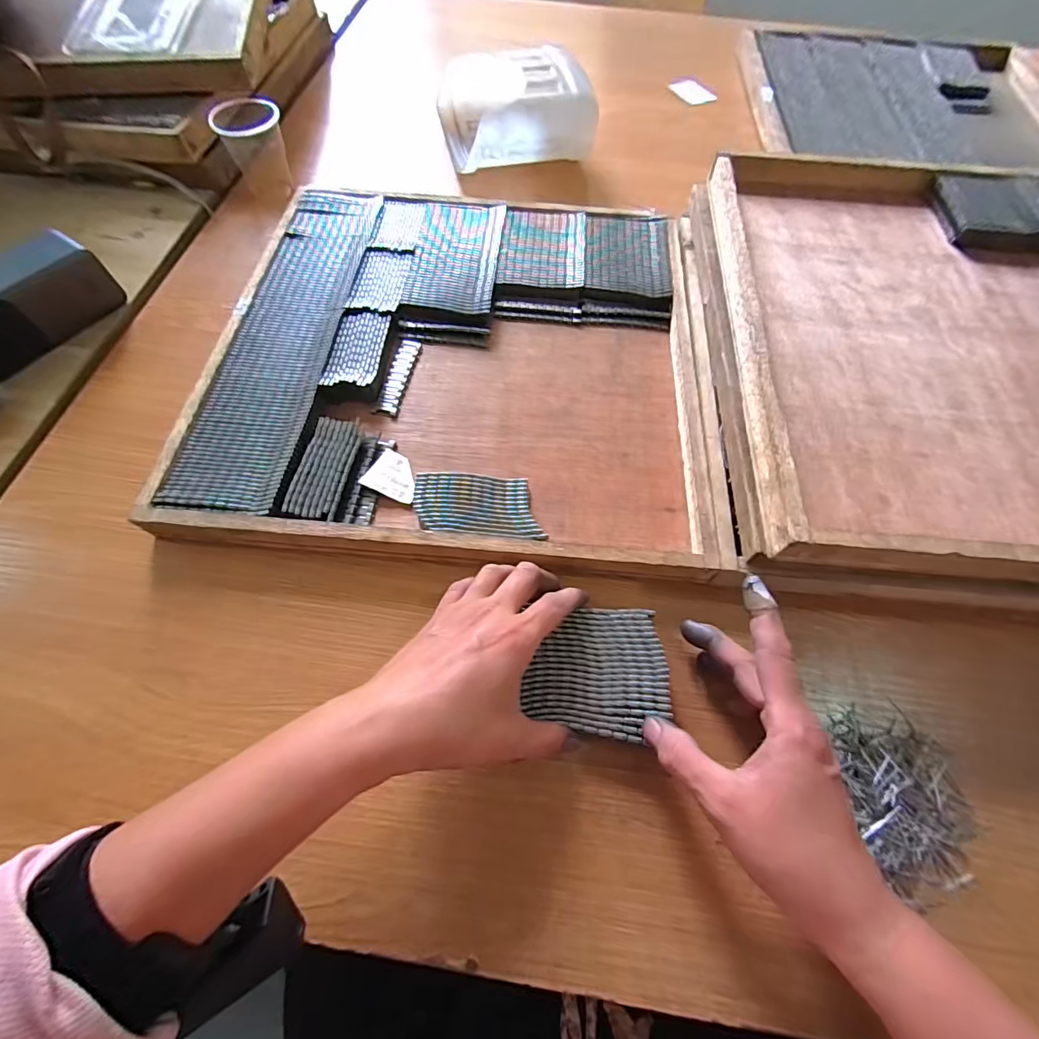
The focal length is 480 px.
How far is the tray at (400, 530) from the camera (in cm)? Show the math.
Edges: (132, 506), (737, 553)
Real size ≈ 51.8 cm
Size in the image = sqrt((737 - 132)^2 + (553 - 506)^2) = 607 px
Distance from the camera = focal length * real size / size in the image = 480 * 51.8 / 607 = 41.0 cm
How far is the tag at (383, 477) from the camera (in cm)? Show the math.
Edges: (360, 477), (412, 502)
Real size ≈ 4.4 cm
Size in the image = sqrt((412 - 360)^2 + (502 - 477)^2) = 58 px
Distance from the camera = focal length * real size / size in the image = 480 * 4.4 / 58 = 36.4 cm
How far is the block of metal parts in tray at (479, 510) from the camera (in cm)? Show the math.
Edges: (412, 499), (531, 510)
Real size ≈ 8.7 cm
Size in the image = sqrt((531 - 412)^2 + (510 - 499)^2) = 120 px
Distance from the camera = focal length * real size / size in the image = 480 * 8.7 / 120 = 34.8 cm
